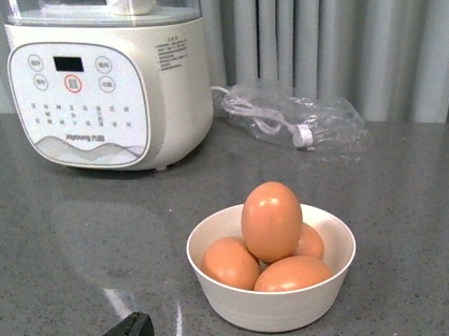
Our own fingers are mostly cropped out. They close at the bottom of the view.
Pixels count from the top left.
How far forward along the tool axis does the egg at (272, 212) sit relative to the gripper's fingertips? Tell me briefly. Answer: About 17.5 cm, forward only.
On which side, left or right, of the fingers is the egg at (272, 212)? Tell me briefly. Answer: Left.
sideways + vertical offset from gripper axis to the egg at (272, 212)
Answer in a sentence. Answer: It's 1.6 cm to the left and 6.2 cm down.
